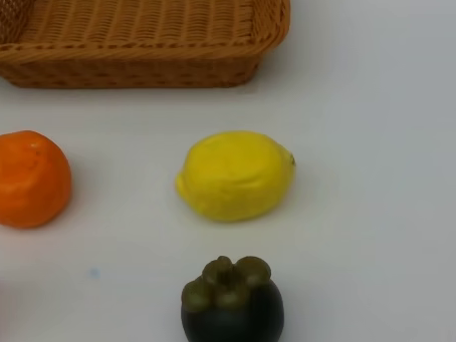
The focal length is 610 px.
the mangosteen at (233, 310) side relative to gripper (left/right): right
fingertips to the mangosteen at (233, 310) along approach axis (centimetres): 19
